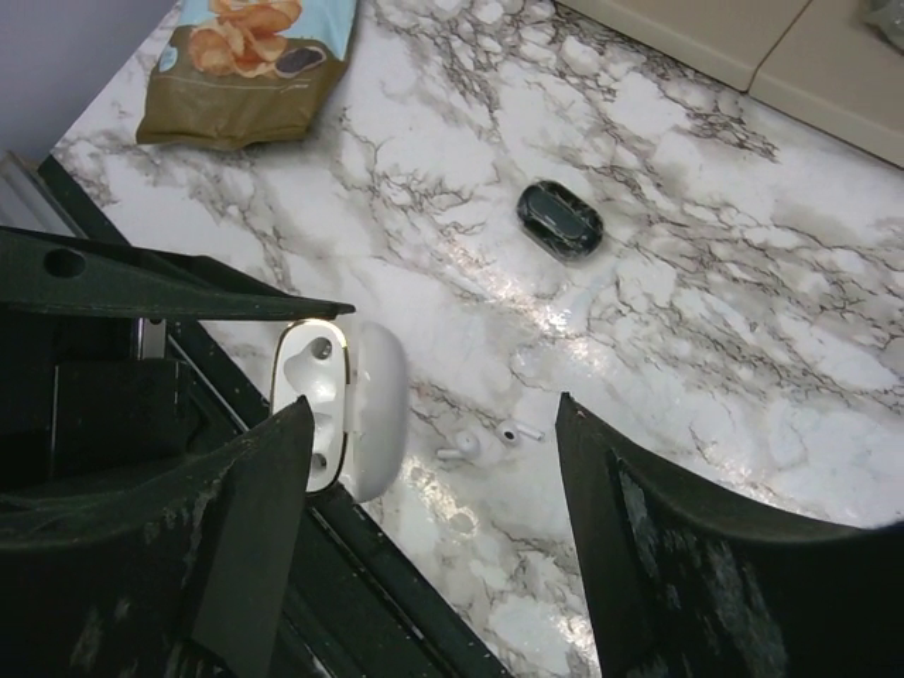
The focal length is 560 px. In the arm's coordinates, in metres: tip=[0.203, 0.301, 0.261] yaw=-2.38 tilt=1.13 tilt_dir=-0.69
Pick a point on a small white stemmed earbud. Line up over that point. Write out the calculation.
Small white stemmed earbud: pixel (510, 431)
Going straight down, the gripper lands at: (536, 453)
Error right in the picture ≈ -0.017 m
Error up in the picture ≈ 0.016 m
Picture right, in the arm's axes = (cos(yaw), sin(yaw)) = (cos(-2.38), sin(-2.38)) = (-0.724, -0.690)
Picture up, in the arm's axes = (-sin(yaw), cos(yaw)) = (0.690, -0.724)
Move = error right * picture right + error up * picture up = -0.017 * (-0.724, -0.690) + 0.016 * (0.690, -0.724) = (0.023, 0.000) m
New position = tip + move = (0.203, 0.301) + (0.023, 0.000) = (0.226, 0.301) m
Length of the move = sqrt(0.023^2 + 0.000^2) = 0.023 m
Lined up before the move (within 0.02 m)? 0.023 >= 0.02, so no
